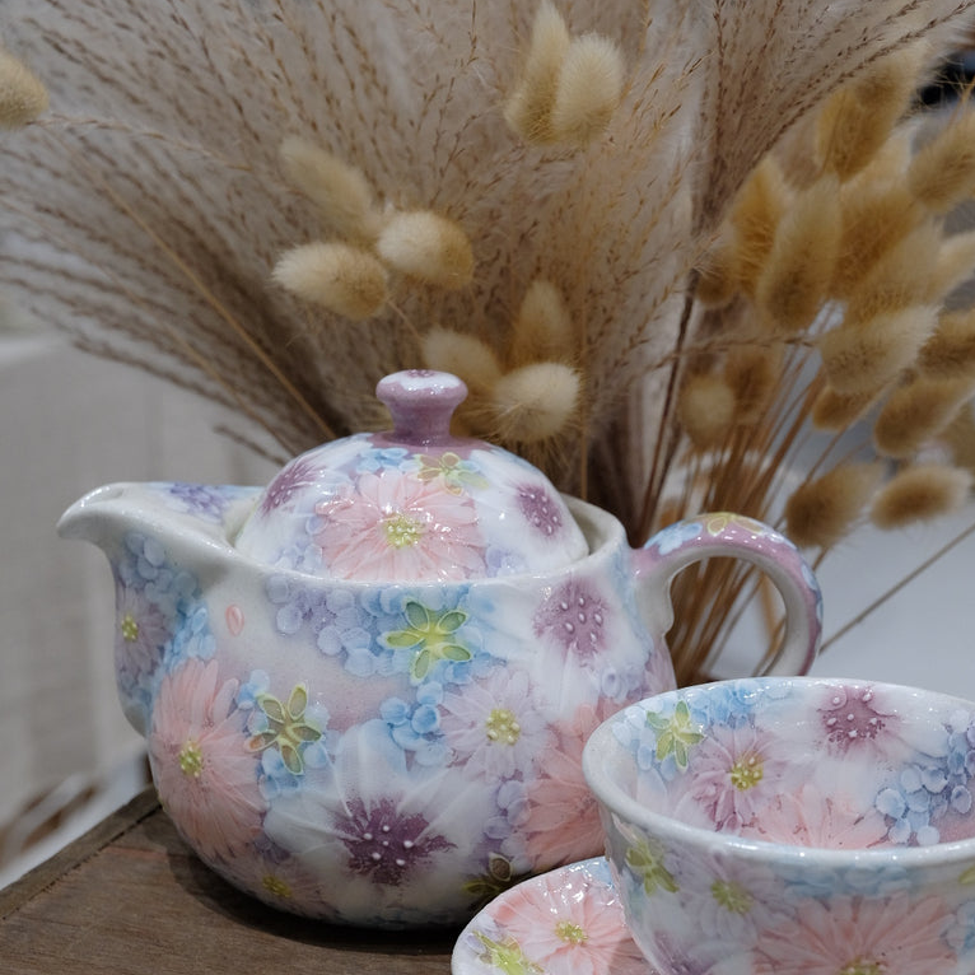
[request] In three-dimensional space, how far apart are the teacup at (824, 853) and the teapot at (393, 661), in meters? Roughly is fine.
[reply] Just about 0.13 meters.
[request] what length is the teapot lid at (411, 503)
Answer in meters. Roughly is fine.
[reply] Roughly 0.08 meters at its longest.
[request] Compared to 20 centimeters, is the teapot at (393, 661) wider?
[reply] No
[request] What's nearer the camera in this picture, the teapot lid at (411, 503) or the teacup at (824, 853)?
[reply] That would be the teacup.
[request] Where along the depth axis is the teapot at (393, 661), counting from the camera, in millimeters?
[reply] I'd say 619 millimeters.
